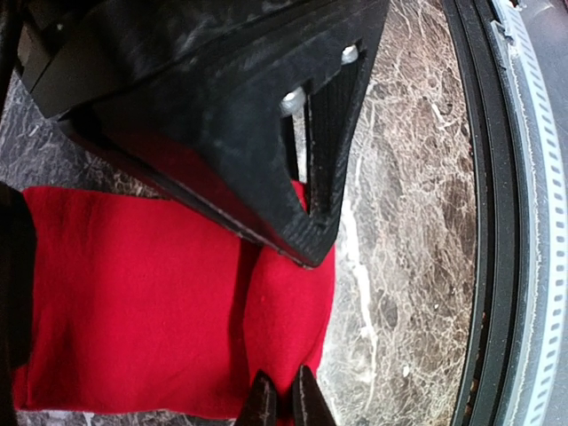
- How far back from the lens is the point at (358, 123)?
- 129 mm
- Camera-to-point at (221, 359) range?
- 98 mm
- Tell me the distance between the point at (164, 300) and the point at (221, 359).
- 29 mm
